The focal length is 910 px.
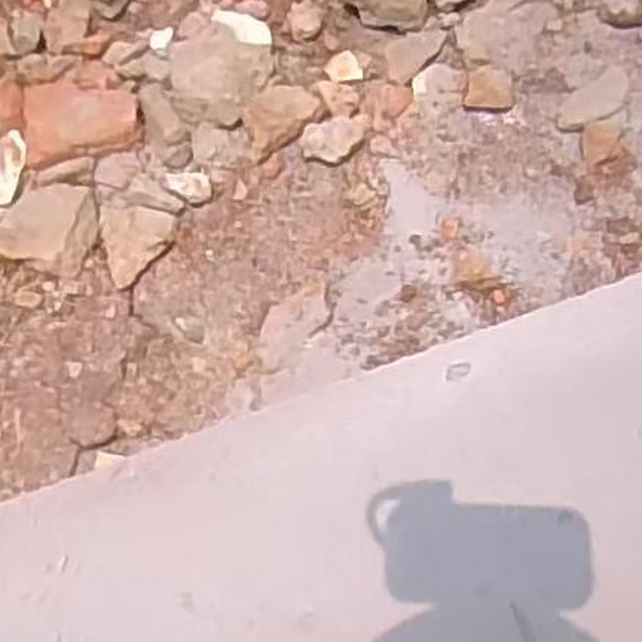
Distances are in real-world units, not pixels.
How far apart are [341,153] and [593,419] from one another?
36.7 cm

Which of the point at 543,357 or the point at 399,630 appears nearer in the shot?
the point at 399,630

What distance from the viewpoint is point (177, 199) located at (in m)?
0.79

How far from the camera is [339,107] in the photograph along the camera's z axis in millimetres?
792

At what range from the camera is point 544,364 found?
505 mm

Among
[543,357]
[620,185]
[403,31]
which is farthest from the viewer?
[403,31]

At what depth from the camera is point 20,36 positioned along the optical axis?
2.780ft

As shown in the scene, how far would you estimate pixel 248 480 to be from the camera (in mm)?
499

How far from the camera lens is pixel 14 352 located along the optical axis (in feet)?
2.51

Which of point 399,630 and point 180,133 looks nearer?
point 399,630

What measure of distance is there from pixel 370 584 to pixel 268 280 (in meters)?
0.34

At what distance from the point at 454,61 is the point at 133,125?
0.29 meters

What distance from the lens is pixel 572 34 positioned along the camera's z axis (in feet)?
2.67

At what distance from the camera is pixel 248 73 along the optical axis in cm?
80.3

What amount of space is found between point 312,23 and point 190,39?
11.4cm

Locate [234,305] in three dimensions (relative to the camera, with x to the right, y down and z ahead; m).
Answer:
(-0.071, -0.013, 0.755)

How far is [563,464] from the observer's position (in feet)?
1.60

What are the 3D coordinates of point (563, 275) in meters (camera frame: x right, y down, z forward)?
(0.198, -0.037, 0.729)

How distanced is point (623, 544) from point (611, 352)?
0.341 ft

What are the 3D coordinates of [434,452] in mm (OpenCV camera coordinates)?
(62, 71, 493)

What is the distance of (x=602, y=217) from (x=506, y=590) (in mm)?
386

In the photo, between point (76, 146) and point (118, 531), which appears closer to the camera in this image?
point (118, 531)

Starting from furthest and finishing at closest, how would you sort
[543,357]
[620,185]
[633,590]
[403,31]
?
[403,31], [620,185], [543,357], [633,590]
